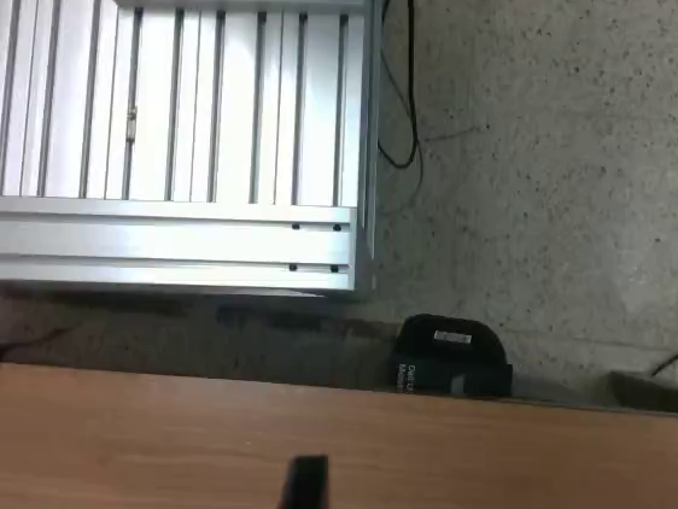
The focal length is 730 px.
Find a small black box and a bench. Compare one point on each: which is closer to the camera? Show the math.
Small black box: pixel (448, 360), depth ~ 89.0 cm
Bench: pixel (362, 436), depth ~ 56.9 cm
Comparison: 56.9 < 89.0
Closer to the camera: bench
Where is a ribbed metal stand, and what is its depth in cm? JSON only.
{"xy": [180, 110], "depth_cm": 59.5}
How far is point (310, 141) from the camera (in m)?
0.59
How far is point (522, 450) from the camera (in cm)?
56.8
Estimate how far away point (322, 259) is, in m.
0.57
